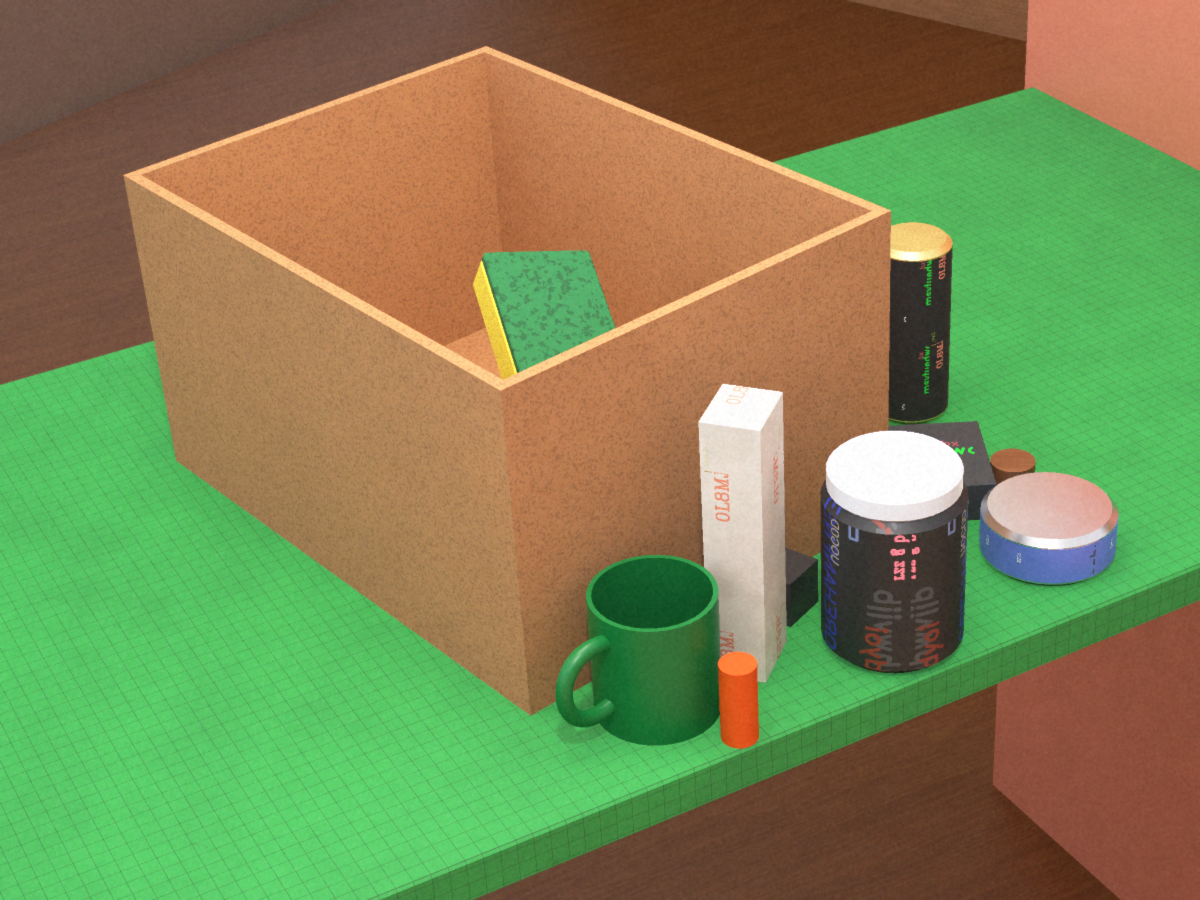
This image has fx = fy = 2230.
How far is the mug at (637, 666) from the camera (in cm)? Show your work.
Physical size: about 10.8 cm
Opposite edges: (636, 743), (640, 556)
Size in pixels = sqrt((640 - 636)^2 + (743 - 556)^2) = 187 px
Depth = focal length * physical size / size in pixels = 2230 * 10.8 / 187 = 128.8 cm
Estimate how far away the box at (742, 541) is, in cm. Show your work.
Physical size: about 16.1 cm
Opposite edges: (740, 386), (744, 651)
Size in pixels = sqrt((744 - 740)^2 + (651 - 386)^2) = 265 px
Depth = focal length * physical size / size in pixels = 2230 * 16.1 / 265 = 135.5 cm
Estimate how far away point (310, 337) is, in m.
1.337
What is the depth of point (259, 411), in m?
1.433
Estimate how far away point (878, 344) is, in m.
1.387
